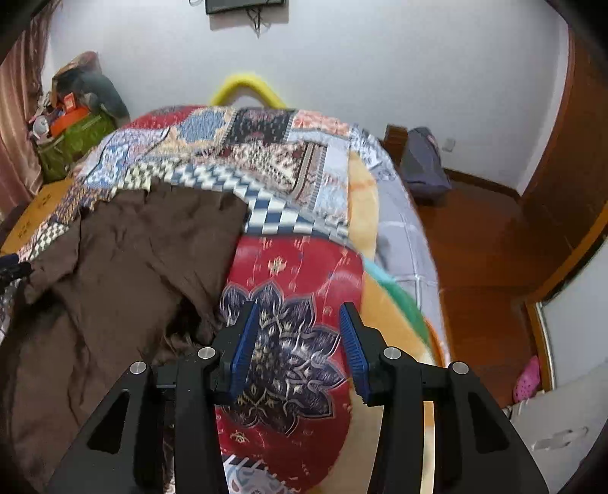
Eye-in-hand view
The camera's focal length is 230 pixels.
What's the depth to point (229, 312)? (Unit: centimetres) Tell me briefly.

The camera is 16.6 centimeters from point (229, 312).

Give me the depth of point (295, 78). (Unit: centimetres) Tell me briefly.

Around 101.0 centimeters.

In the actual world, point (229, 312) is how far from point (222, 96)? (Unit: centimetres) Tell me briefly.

Around 134.5 centimeters, point to point.

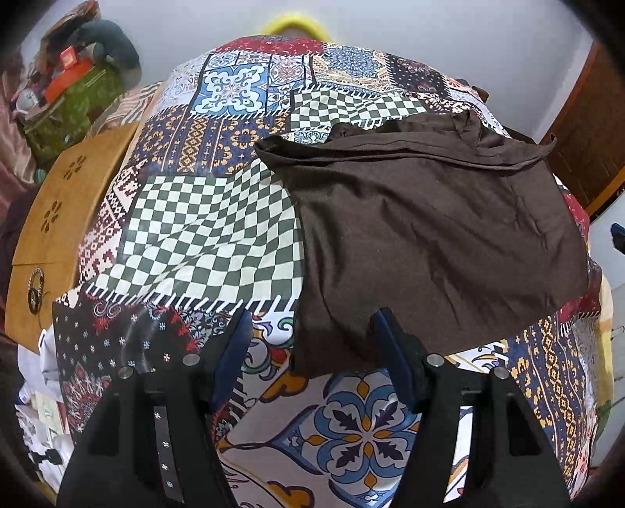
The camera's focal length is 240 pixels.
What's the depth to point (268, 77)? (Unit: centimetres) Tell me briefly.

The camera is 34.5 centimeters from point (268, 77).

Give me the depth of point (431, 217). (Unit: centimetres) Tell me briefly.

Around 15.2 centimeters.

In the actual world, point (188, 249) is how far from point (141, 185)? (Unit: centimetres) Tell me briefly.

Around 14.2 centimeters, point to point.

